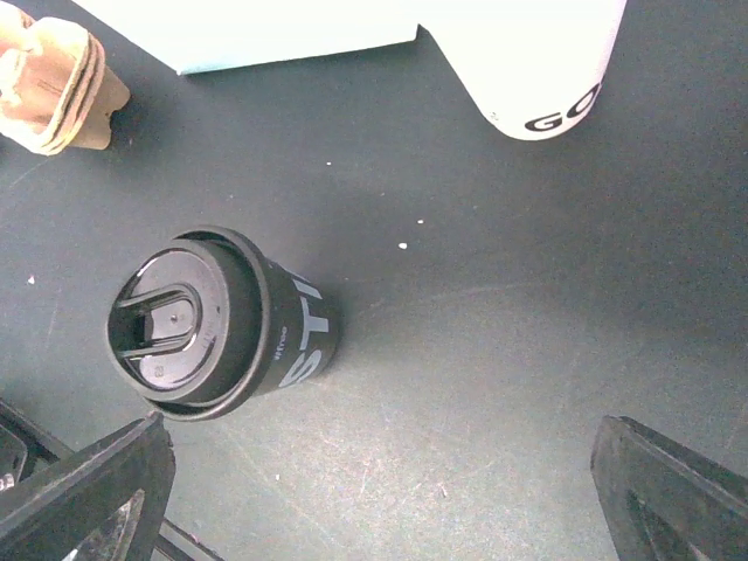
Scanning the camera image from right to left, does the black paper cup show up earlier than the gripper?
no
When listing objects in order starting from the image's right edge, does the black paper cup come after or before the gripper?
after
